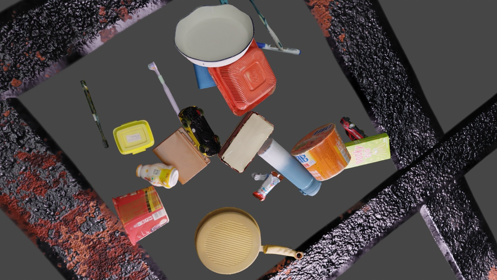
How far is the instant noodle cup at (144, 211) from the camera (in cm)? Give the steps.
Edges: (113, 197), (135, 244)
Real size parallel to the image plane ≈ 13.8 cm
Size in the image = √((135 − 113)² + (244 − 197)²) = 52 px
Focal length ≈ 360 px
Distance = focal length × real size / size in the image = 360 × 13.8 / 52 = 95.5 cm
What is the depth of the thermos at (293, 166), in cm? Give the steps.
Edges: (262, 144), (317, 192)
Real size parallel to the image plane ≈ 21.8 cm
Size in the image = √((317 − 262)² + (192 − 144)²) = 73 px
Distance = focal length × real size / size in the image = 360 × 21.8 / 73 = 107.5 cm
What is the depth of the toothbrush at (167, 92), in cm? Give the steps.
Edges: (150, 63), (179, 113)
Real size parallel to the image plane ≈ 15.8 cm
Size in the image = √((179 − 150)² + (113 − 63)²) = 58 px
Distance = focal length × real size / size in the image = 360 × 15.8 / 58 = 98.1 cm
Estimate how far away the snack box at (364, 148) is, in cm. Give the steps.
Edges: (347, 150), (389, 140)
Real size parallel to the image plane ≈ 13.3 cm
Size in the image = √((389 − 347)² + (150 − 140)²) = 43 px
Distance = focal length × real size / size in the image = 360 × 13.3 / 43 = 111.3 cm
